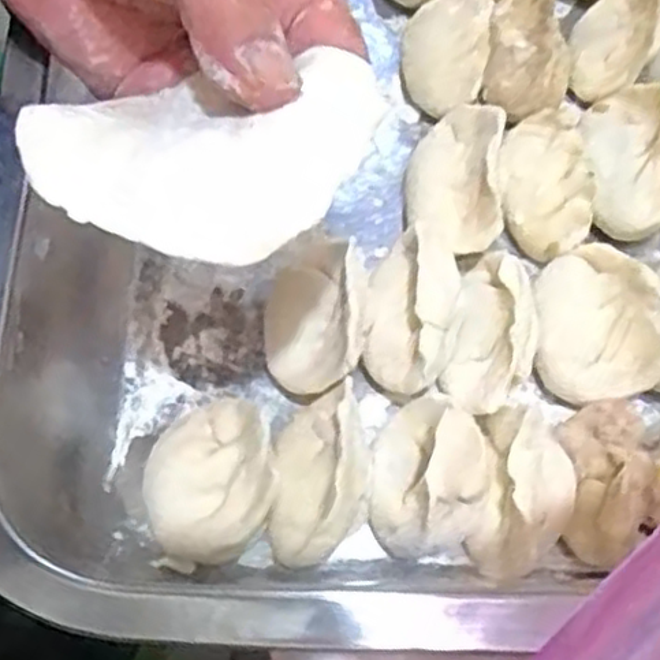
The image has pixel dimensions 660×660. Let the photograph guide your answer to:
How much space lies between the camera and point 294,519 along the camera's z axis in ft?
0.88

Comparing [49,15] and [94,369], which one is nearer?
[49,15]

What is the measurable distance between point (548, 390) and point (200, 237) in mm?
148

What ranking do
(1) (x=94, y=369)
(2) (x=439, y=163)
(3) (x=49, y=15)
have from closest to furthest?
1. (3) (x=49, y=15)
2. (1) (x=94, y=369)
3. (2) (x=439, y=163)

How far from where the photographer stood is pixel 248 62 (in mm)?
209

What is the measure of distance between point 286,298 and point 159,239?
100 millimetres

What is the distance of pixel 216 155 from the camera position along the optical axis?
0.21 meters

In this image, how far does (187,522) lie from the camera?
0.851 feet

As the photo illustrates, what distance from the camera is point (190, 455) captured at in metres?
0.27

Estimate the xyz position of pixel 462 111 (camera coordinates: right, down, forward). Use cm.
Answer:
(4.9, -8.0, 33.5)

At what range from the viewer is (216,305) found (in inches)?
12.43

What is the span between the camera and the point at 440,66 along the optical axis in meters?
0.35

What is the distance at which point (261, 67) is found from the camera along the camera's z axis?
0.21 m

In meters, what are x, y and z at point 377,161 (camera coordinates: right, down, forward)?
(0.018, -0.064, 0.350)

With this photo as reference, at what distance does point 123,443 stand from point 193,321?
0.05 m

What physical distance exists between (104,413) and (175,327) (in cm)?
4.0

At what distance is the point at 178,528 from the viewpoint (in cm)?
25.9

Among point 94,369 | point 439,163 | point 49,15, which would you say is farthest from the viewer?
point 439,163

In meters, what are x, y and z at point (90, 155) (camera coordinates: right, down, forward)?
(-0.057, -0.041, 0.216)

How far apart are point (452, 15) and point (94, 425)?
0.675ft

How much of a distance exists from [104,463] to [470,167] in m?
0.16

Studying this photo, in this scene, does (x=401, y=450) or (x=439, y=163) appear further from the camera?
(x=439, y=163)
